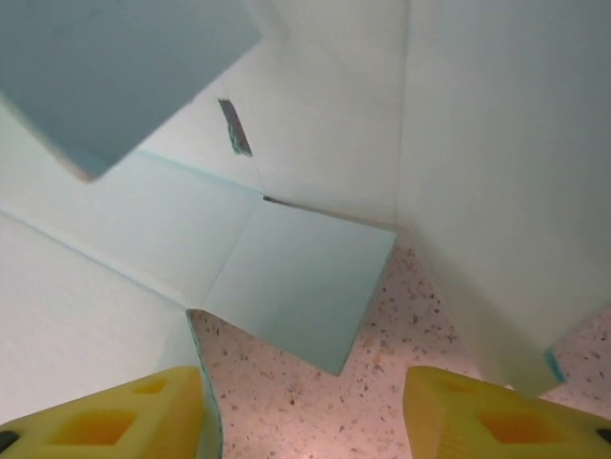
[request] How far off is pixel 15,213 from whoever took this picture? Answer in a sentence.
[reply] The distance from the camera to pixel 15,213 comes out to 0.147 m.
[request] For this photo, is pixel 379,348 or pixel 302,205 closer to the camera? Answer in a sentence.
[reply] The nearer to the camera, of pixel 379,348 and pixel 302,205, is pixel 302,205.
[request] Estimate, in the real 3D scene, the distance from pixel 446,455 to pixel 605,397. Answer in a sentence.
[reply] In the real scene, pixel 446,455 and pixel 605,397 are separated by 0.118 m, point to point.
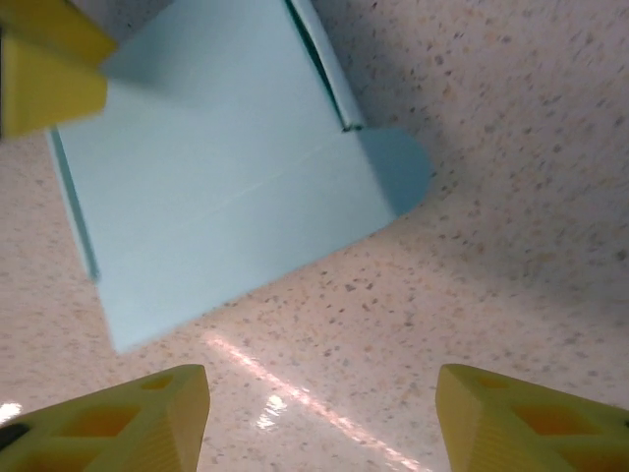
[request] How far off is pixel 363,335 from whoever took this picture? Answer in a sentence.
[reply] The distance from the camera to pixel 363,335 comes out to 0.183 m.
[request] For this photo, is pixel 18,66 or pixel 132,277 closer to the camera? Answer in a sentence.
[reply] The nearer to the camera, of pixel 18,66 and pixel 132,277, is pixel 18,66.
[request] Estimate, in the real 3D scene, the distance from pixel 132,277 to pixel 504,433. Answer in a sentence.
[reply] In the real scene, pixel 132,277 and pixel 504,433 are separated by 0.169 m, point to point.
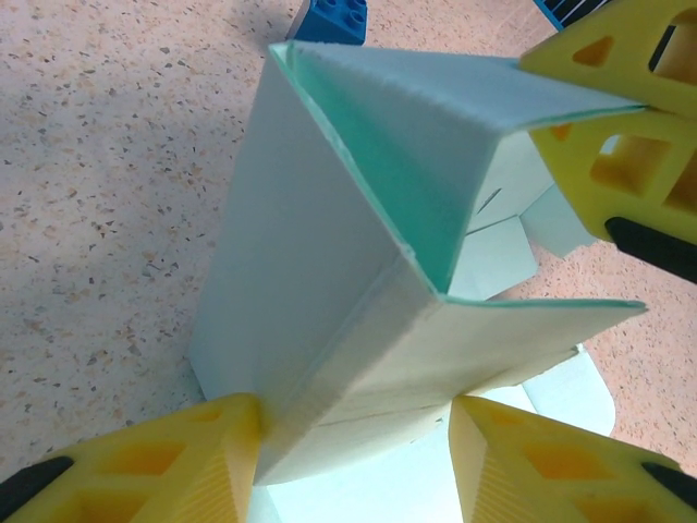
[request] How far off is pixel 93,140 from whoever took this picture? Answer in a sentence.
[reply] The distance from the camera to pixel 93,140 comes out to 0.160 m.
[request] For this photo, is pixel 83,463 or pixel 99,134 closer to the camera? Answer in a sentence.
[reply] The nearer to the camera, of pixel 83,463 and pixel 99,134, is pixel 83,463.
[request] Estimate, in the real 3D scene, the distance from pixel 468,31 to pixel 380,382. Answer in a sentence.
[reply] In the real scene, pixel 468,31 and pixel 380,382 are separated by 0.398 m, point to point.
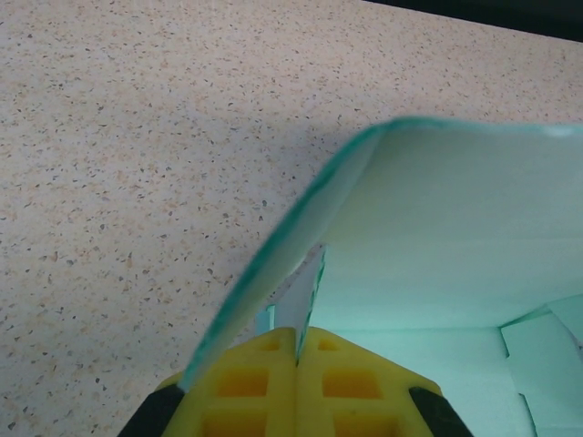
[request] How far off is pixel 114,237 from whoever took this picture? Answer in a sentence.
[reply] The distance from the camera to pixel 114,237 comes out to 0.208 m.
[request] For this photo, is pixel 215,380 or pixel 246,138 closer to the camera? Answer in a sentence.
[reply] The nearer to the camera, of pixel 215,380 and pixel 246,138, is pixel 215,380.
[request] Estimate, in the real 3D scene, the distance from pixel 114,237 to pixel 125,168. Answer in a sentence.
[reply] In the real scene, pixel 114,237 and pixel 125,168 are separated by 0.050 m, point to point.
